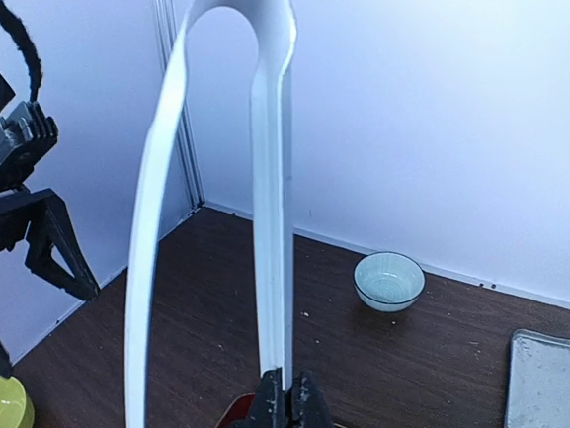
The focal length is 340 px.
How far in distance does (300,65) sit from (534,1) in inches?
15.23

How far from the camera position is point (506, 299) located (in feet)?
1.598

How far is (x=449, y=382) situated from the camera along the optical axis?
386 millimetres

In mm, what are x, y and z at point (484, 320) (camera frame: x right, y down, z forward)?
(325, 176, 462)

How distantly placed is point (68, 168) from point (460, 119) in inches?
26.01

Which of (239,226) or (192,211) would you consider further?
(192,211)

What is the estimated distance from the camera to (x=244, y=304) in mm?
534

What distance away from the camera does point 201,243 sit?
0.674 m

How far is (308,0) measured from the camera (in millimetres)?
457

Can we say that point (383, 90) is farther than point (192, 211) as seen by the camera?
No

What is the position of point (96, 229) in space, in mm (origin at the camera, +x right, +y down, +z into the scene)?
(-379, 34, 602)

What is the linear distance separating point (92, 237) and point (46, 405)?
340 mm

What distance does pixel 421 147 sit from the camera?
1.628 feet

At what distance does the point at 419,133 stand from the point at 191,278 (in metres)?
0.464

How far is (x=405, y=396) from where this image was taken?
0.379 m

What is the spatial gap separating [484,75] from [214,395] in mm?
579

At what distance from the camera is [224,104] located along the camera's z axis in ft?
2.128

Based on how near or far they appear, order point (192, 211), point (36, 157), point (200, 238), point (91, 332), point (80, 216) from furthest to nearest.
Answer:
1. point (192, 211)
2. point (200, 238)
3. point (80, 216)
4. point (91, 332)
5. point (36, 157)

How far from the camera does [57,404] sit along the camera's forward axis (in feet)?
1.185

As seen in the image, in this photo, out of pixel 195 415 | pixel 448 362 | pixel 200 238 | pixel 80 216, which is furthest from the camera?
pixel 200 238

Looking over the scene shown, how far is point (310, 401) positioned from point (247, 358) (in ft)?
1.360

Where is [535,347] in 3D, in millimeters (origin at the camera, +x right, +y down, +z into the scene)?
(392, 212, 395)
